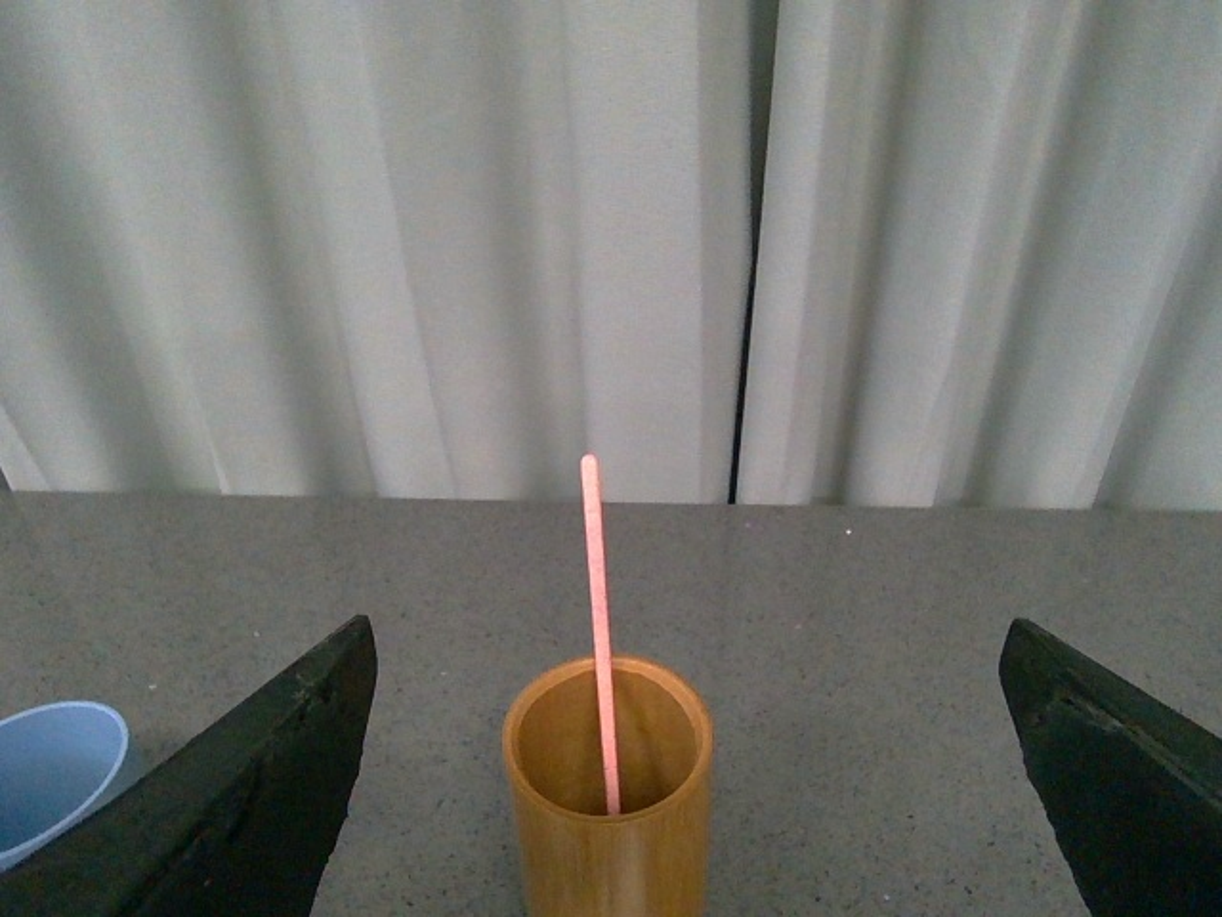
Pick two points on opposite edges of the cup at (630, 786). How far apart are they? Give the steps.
Real span ≈ 7.1 cm
Endpoints: (510, 786), (709, 786)
Span in the image = 709 - 510 = 199 px
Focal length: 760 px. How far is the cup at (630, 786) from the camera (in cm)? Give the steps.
Distance from the camera = focal length × real span / span in the image = 760 × 7.1 / 199 = 27.1 cm
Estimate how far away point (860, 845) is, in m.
0.381
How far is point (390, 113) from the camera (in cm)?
50.4
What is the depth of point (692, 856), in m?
0.285
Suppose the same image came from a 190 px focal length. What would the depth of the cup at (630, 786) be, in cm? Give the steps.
Distance from the camera = focal length × real span / span in the image = 190 × 7.1 / 199 = 6.8 cm
